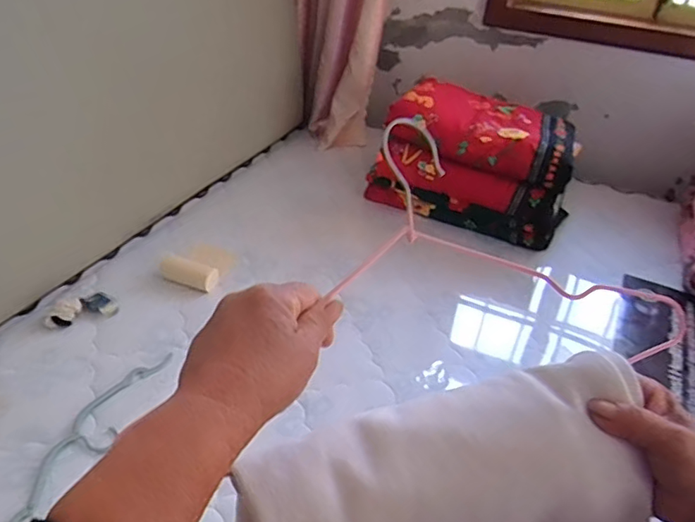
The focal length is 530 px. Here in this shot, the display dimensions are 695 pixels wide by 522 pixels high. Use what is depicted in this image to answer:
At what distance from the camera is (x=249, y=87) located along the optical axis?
156.3 centimetres

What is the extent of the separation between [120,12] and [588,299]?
163.4 centimetres

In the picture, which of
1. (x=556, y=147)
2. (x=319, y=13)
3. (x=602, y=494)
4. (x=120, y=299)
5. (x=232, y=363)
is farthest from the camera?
(x=319, y=13)

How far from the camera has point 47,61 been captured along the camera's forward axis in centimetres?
104.6

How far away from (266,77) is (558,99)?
0.980m

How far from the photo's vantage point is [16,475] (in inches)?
32.76

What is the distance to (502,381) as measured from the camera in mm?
356

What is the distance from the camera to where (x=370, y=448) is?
313mm

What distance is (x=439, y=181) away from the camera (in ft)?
4.714

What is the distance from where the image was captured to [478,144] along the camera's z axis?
4.475ft

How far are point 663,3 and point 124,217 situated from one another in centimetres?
156.9

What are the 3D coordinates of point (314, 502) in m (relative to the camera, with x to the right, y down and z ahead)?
(-0.018, 0.132, 0.293)

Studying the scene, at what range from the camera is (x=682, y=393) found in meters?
1.101

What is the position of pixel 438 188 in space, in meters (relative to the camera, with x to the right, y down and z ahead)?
(0.248, -0.198, 1.461)

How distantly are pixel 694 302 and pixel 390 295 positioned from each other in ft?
2.597

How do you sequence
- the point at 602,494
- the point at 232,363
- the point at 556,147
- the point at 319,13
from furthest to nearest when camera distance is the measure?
the point at 319,13 > the point at 556,147 > the point at 602,494 > the point at 232,363

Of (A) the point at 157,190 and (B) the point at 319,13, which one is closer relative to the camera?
(A) the point at 157,190

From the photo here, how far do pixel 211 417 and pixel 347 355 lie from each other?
0.861 m

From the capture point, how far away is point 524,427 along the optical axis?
1.061ft

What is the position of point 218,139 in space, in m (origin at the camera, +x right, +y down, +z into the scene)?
(-0.367, -0.347, 1.524)

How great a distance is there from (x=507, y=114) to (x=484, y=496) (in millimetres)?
1348

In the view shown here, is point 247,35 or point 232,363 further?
point 247,35

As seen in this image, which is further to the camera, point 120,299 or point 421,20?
point 421,20
